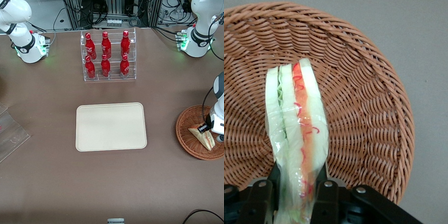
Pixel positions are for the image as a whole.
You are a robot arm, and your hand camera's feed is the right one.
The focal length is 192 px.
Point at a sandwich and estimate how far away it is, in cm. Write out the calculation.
Position in the image: (296, 136)
Edge pixels: (271, 144), (328, 139)
Apparent size = sqrt((328 - 271)^2 + (144 - 139)^2) = 57 px
Real size: about 4.3 cm
Distance from the camera = focal length * real size / apparent size = 192 * 4.3 / 57 = 14.5 cm
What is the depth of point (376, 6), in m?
0.240
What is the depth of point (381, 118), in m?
0.218
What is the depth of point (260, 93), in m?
0.234
